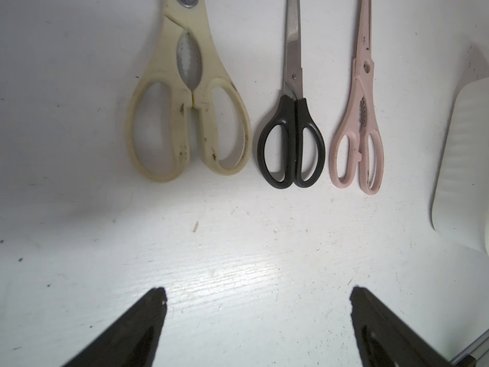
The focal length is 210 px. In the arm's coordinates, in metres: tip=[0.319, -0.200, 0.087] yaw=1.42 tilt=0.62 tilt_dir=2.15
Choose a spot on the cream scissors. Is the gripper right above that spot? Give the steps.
Cream scissors: at (184, 13)
Where the gripper would land: (214, 242)
Gap right in the image ~ -0.021 m
Gap up in the image ~ 0.145 m
Image right, in the arm's axes = (cos(yaw), sin(yaw)) = (cos(1.42), sin(1.42)) = (0.150, 0.989)
Image up, in the arm's axes = (-sin(yaw), cos(yaw)) = (-0.989, 0.150)
Move = gap right * image right + gap up * image up = -0.021 * (0.150, 0.989) + 0.145 * (-0.989, 0.150) = (-0.147, 0.001) m
Goal = tip + move = (0.319, -0.200) + (-0.147, 0.001) = (0.172, -0.199) m
Distance to move = sqrt((-0.147)**2 + 0.001**2) = 0.147 m
Lined up (within 0.02 m)? 0.147 >= 0.02, so no
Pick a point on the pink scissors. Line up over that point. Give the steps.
Pink scissors: at (359, 126)
Where the gripper would land: (214, 242)
Gap right in the image ~ 0.157 m
Gap up in the image ~ 0.095 m
Image right, in the arm's axes = (cos(yaw), sin(yaw)) = (cos(1.42), sin(1.42)) = (0.150, 0.989)
Image up, in the arm's axes = (-sin(yaw), cos(yaw)) = (-0.989, 0.150)
Move = gap right * image right + gap up * image up = 0.157 * (0.150, 0.989) + 0.095 * (-0.989, 0.150) = (-0.070, 0.170) m
Goal = tip + move = (0.319, -0.200) + (-0.070, 0.170) = (0.249, -0.030) m
Distance to move = sqrt((-0.070)**2 + 0.170**2) = 0.184 m
Lined up before the move (within 0.02 m)? 0.184 >= 0.02, so no
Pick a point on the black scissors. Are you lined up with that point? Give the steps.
Black scissors: at (292, 117)
Where the gripper would land: (214, 242)
Gap right in the image ~ 0.064 m
Gap up in the image ~ 0.093 m
Image right, in the arm's axes = (cos(yaw), sin(yaw)) = (cos(1.42), sin(1.42)) = (0.150, 0.989)
Image up, in the arm's axes = (-sin(yaw), cos(yaw)) = (-0.989, 0.150)
Move = gap right * image right + gap up * image up = 0.064 * (0.150, 0.989) + 0.093 * (-0.989, 0.150) = (-0.082, 0.077) m
Goal = tip + move = (0.319, -0.200) + (-0.082, 0.077) = (0.237, -0.123) m
Distance to move = sqrt((-0.082)**2 + 0.077**2) = 0.112 m
Lined up (within 0.02 m)? 0.112 >= 0.02, so no
